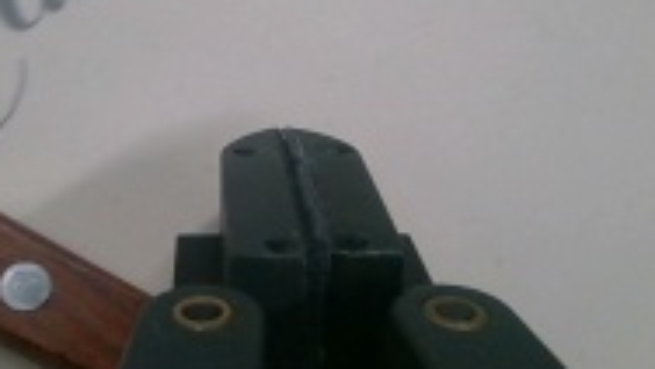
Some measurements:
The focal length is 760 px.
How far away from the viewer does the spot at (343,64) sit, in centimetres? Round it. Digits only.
13
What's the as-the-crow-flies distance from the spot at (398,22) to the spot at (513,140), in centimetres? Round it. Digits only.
3
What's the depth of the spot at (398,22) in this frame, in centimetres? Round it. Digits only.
13
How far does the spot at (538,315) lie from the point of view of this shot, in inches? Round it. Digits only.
5
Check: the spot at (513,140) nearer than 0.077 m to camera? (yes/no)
No
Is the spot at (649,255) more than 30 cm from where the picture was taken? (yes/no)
No
